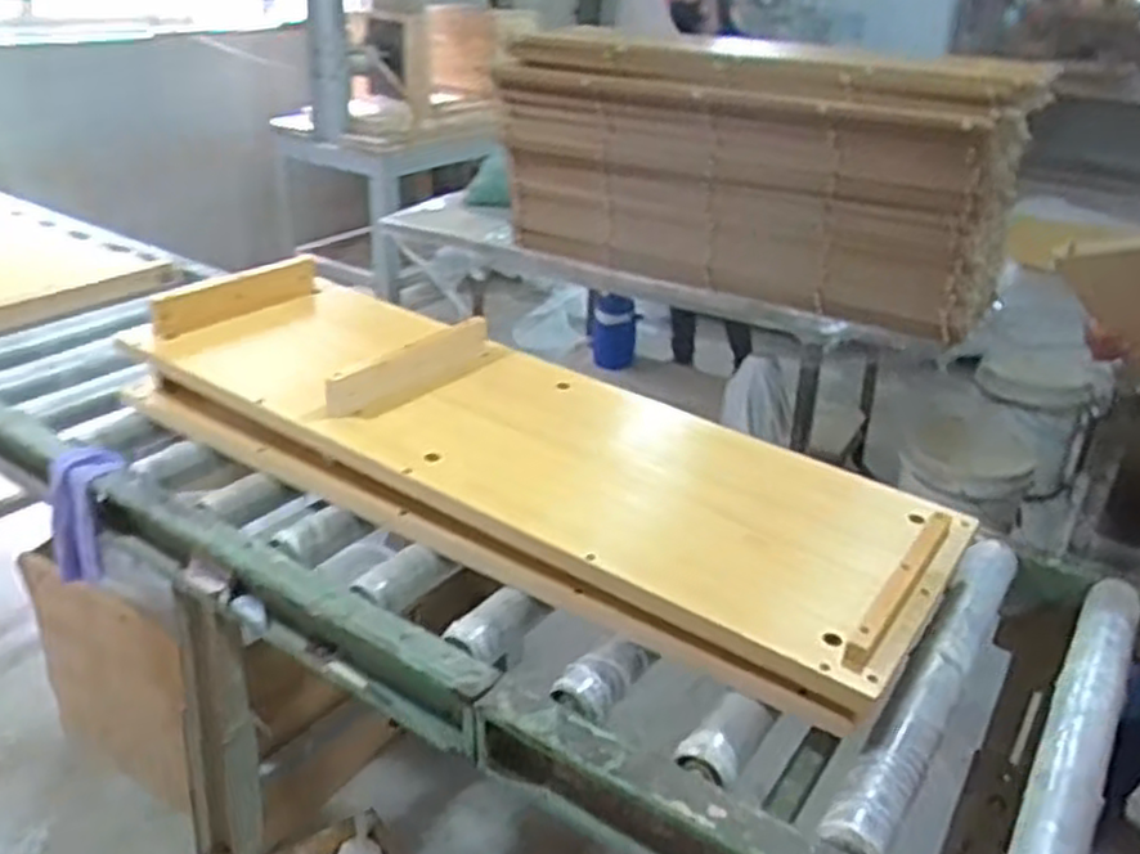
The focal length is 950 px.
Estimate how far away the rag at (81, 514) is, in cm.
137.8
